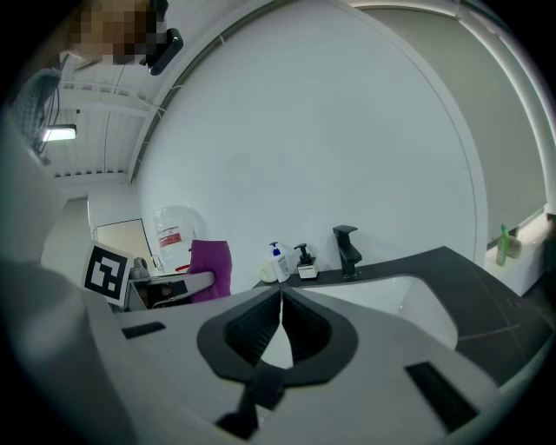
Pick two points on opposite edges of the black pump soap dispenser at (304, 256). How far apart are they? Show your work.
Physical size ~ 14.9 cm
Opposite edges: (302, 243), (309, 278)
Apparent size = sqrt((309 - 302)**2 + (278 - 243)**2) = 36 px
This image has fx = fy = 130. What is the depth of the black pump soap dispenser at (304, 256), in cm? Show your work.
Distance from the camera = focal length * physical size / apparent size = 130 * 14.9 / 36 = 53.8 cm
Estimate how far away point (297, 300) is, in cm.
8.0
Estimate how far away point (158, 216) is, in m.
0.70
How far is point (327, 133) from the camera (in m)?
0.43
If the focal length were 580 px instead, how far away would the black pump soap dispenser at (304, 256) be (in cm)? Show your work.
Distance from the camera = focal length * physical size / apparent size = 580 * 14.9 / 36 = 240.1 cm
